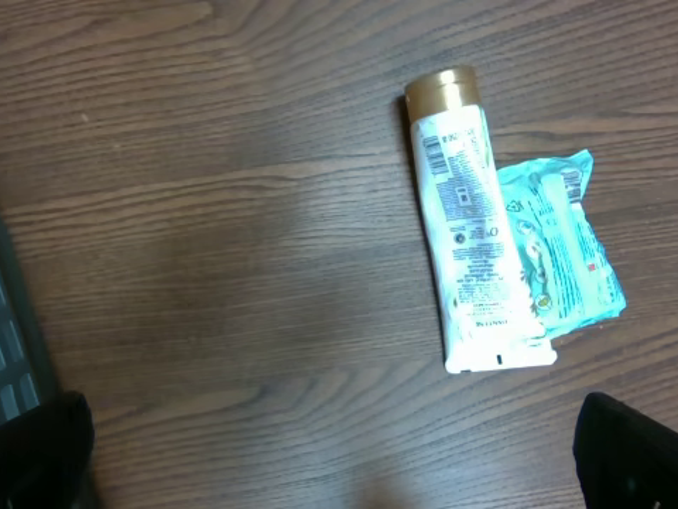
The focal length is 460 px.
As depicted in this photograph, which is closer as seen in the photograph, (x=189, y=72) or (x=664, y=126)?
(x=189, y=72)

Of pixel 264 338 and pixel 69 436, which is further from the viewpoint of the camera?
pixel 264 338

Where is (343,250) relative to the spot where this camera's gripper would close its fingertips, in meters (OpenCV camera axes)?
(0.007, -0.037, 0.249)

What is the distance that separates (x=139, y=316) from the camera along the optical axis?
0.34 m

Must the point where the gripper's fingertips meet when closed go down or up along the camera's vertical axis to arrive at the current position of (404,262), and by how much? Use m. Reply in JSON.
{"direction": "up", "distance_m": 0.028}

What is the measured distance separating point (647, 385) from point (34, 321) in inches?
18.62

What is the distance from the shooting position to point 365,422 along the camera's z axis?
35.5 centimetres

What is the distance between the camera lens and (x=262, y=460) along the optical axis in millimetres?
353

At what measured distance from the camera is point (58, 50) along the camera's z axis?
321 mm

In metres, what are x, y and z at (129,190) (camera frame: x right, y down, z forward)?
(-0.154, -0.047, 0.331)

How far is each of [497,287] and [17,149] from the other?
1.167ft

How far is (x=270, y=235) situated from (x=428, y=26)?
7.52 inches

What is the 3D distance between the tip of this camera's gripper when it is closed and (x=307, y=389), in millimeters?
266

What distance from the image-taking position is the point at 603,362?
362mm

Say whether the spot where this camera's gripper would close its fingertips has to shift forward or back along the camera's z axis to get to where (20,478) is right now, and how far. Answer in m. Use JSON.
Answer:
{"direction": "back", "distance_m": 0.023}

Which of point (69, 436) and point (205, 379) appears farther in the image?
point (205, 379)

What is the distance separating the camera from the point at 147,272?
337 millimetres

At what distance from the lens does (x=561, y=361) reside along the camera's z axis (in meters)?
0.36

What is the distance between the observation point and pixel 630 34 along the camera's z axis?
0.34 meters

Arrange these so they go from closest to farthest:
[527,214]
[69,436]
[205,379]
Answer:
[69,436] < [527,214] < [205,379]

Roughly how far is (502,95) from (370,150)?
105 mm

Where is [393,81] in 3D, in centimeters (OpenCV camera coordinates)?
(3.9, -12.6, 33.6)

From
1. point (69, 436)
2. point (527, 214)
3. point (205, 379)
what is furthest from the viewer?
point (205, 379)

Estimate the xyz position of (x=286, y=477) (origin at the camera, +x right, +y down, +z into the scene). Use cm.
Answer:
(-4.2, 17.4, 35.5)

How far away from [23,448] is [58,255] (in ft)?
1.00

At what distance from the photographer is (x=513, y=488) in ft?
1.20

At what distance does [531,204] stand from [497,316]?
81 millimetres
